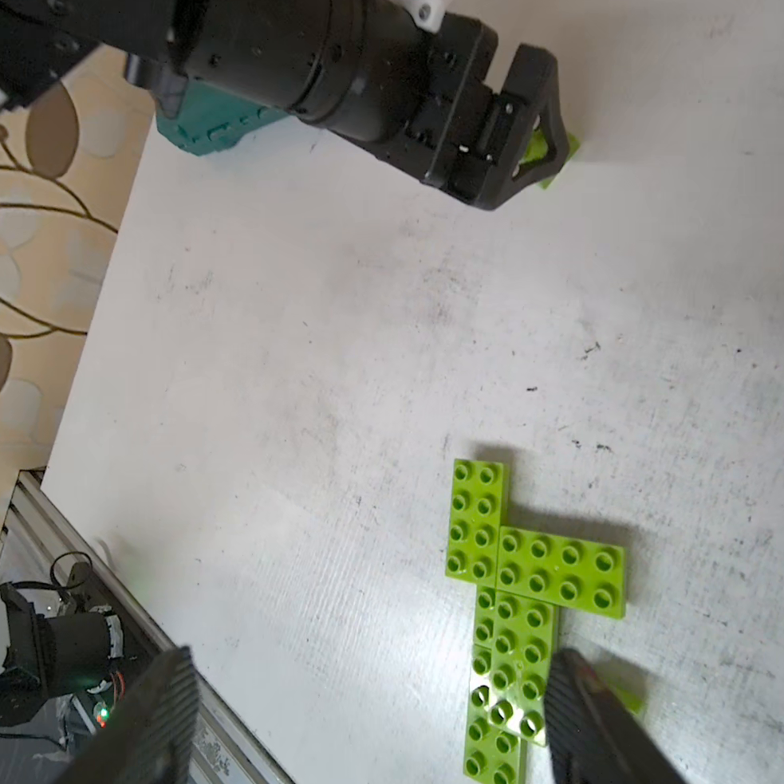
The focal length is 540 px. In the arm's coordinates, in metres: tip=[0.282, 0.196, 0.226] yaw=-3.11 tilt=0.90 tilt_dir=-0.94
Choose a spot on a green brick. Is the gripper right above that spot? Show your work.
Green brick: pixel (559, 571)
Spot straight below the gripper: (622, 585)
Error right in the picture ~ -0.029 m
Error up in the picture ~ 0.004 m
Picture right, in the arm's axes = (cos(yaw), sin(yaw)) = (cos(-3.11), sin(-3.11)) = (-1.000, -0.032)
Picture up, in the arm's axes = (-sin(yaw), cos(yaw)) = (0.032, -1.000)
Move = error right * picture right + error up * picture up = -0.029 * (-1.000, -0.032) + 0.004 * (0.032, -1.000) = (0.029, -0.003) m
Target = tip + move = (0.282, 0.196) + (0.029, -0.003) = (0.311, 0.193) m
Length of the move = sqrt(0.029**2 + (-0.003)**2) = 0.029 m
Lined up (within 0.02 m)? 0.029 >= 0.02, so no
